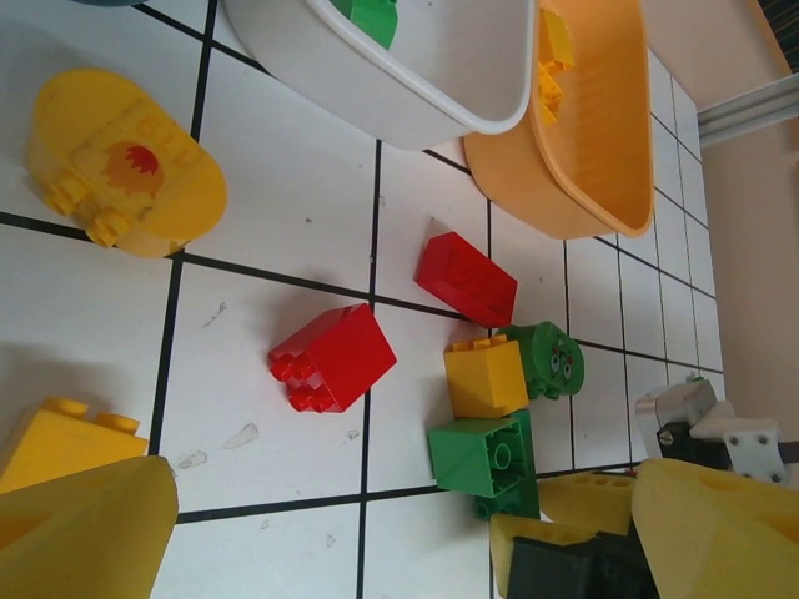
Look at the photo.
[request] To avoid crossing, the arm entering from the image's left edge should take which object, the red brick located at <331, 358> or the yellow dome?
[reply] the yellow dome
[request] If the box drawn around the yellow dome is expanded until it covers the red brick located at <331, 358> too, which vertical edge of the box stays where it was, the left or right one?
[reply] left
